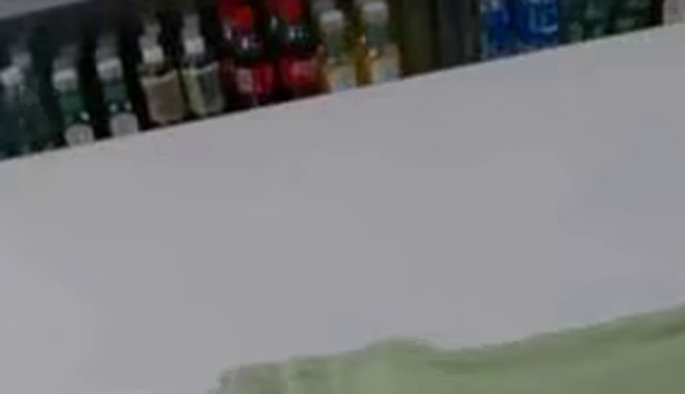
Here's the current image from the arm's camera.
In camera coordinates, pixel (227, 263) has a depth of thirty-four centimetres.
From the viewpoint of this photo, pixel (3, 90) is one hundred twenty-one centimetres away.
Measured from the camera, pixel (140, 121) is one hundred twenty-nine centimetres away.
As far as I can tell, pixel (6, 203) is forty-one centimetres from the camera.
Along the camera's viewing axis, pixel (568, 157) is thirty-eight centimetres out.
From the viewpoint of this photo, pixel (573, 164) is thirty-eight centimetres away.
From the lens, pixel (541, 203) is about thirty-five centimetres away.
